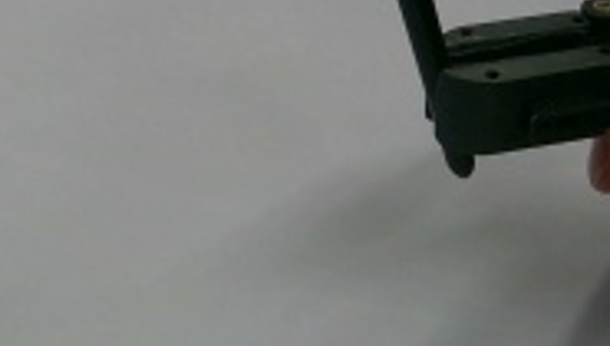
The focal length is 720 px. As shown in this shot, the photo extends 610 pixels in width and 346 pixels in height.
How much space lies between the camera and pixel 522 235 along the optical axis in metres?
0.268

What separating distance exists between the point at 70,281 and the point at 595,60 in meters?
0.143

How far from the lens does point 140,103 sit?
0.866 feet

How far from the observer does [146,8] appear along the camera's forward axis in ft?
1.054

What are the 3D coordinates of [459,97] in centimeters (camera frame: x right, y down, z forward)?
(3.5, -1.8, 17.3)

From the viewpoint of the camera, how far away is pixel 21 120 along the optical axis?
0.777 ft

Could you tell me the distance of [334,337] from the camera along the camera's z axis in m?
0.207

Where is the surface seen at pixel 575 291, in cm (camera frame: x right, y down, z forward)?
(8.6, 3.8, 25.2)

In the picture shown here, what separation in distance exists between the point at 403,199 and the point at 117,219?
0.104 m

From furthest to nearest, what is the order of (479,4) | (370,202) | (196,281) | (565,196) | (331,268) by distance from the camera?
(479,4) > (565,196) > (370,202) > (331,268) > (196,281)

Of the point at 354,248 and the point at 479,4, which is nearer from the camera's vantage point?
the point at 354,248

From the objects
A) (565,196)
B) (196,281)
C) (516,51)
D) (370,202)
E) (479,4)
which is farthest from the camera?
(479,4)

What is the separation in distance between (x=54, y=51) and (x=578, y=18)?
0.189 meters

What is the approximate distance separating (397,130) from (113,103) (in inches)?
4.54

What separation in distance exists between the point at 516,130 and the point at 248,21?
0.617 feet

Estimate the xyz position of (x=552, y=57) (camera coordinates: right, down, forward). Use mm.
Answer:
(57, -28, 176)

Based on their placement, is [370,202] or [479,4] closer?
[370,202]

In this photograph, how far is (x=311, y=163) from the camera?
266 mm

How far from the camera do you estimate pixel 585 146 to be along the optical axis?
33.1cm

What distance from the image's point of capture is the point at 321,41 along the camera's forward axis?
1.121ft

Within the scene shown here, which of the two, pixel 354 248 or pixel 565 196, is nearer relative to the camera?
pixel 354 248

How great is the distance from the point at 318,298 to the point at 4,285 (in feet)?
0.291

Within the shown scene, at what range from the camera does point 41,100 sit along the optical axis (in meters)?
0.248
